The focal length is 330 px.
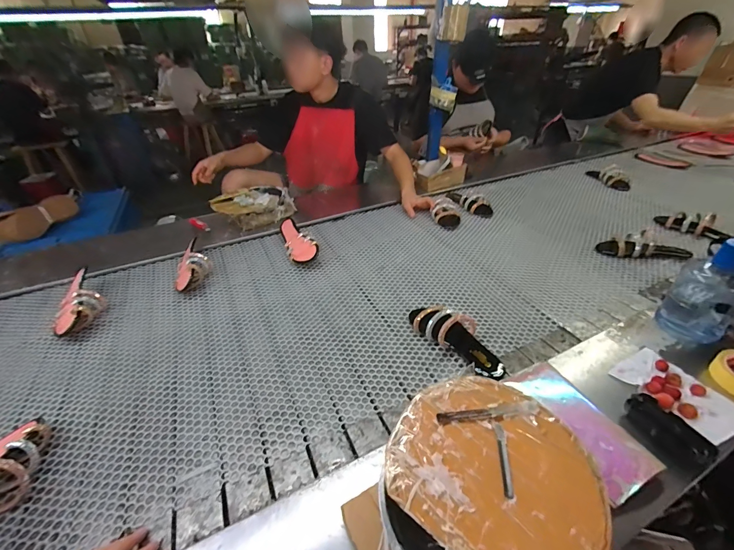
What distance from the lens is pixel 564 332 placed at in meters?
0.722

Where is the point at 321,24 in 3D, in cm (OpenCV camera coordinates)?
(-20.1, -110.9, 146.0)

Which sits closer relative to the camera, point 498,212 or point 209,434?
point 209,434

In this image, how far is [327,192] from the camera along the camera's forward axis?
1332mm

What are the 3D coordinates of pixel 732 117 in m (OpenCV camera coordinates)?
(1.506, -0.647, 1.358)

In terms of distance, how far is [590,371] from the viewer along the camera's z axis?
0.610 metres

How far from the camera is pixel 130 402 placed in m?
0.611

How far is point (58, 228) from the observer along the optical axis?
3.622 ft

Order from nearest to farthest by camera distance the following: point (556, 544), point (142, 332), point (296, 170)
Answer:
point (556, 544), point (142, 332), point (296, 170)

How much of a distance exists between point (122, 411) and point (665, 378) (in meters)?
0.965

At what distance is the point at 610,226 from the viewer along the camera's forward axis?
110.1cm

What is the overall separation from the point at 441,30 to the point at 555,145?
1.224 metres

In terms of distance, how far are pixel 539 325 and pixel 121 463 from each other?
2.724 feet

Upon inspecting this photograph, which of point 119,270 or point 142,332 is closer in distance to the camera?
point 142,332

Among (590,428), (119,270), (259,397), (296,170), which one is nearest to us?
(590,428)

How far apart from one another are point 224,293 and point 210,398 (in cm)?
34.3

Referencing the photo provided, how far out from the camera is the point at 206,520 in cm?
45.6

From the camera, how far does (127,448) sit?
1.789 feet

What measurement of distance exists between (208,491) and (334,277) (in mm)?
550

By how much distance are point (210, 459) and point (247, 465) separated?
0.063 m

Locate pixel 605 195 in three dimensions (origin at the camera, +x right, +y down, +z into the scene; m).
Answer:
(0.942, -0.316, 1.303)

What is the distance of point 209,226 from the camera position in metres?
1.189
